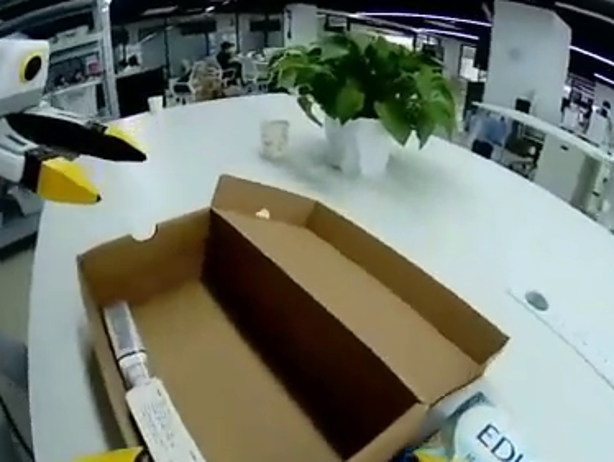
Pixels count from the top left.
[request] What distance separates the spot at (x=227, y=275) from the spot at (x=212, y=50)? Measure in cm.
[reply] 651.7 centimetres
[request] Point to a potted plant. (Use "unknown" if it's out of view.)
[reply] (x=368, y=92)
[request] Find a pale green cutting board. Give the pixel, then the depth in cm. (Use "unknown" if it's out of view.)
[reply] unknown
[request] Which is the closer of the two, the spot at (x=498, y=280) or the spot at (x=516, y=66)?
[reply] the spot at (x=498, y=280)
